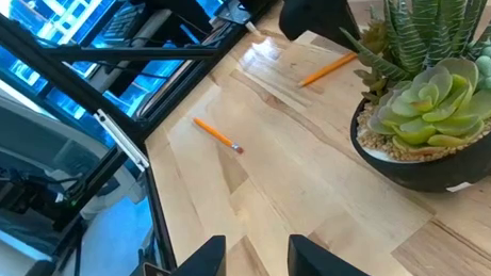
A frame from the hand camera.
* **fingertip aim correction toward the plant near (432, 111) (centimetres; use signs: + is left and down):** [-10.7, -2.9]
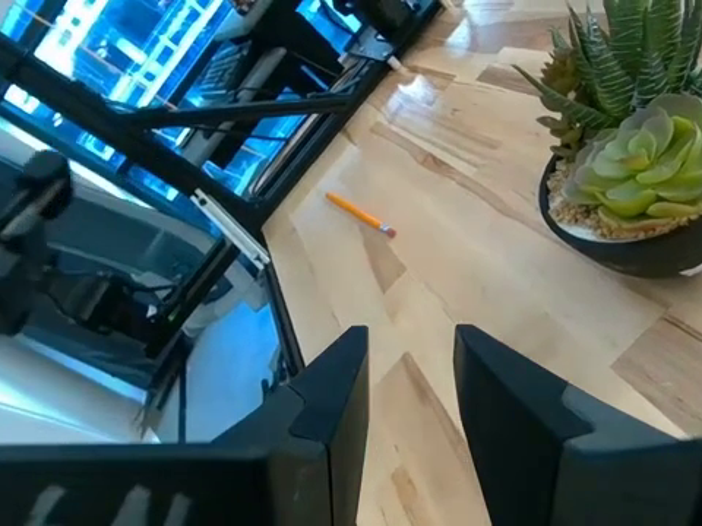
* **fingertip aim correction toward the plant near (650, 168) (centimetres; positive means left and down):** [-10.5, -2.4]
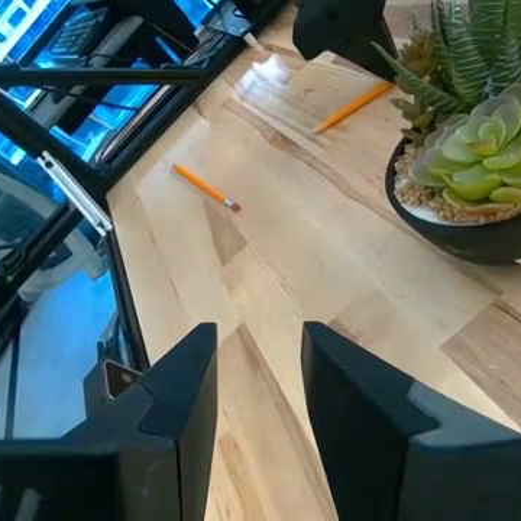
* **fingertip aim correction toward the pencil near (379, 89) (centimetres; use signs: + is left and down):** [-12.7, -5.4]
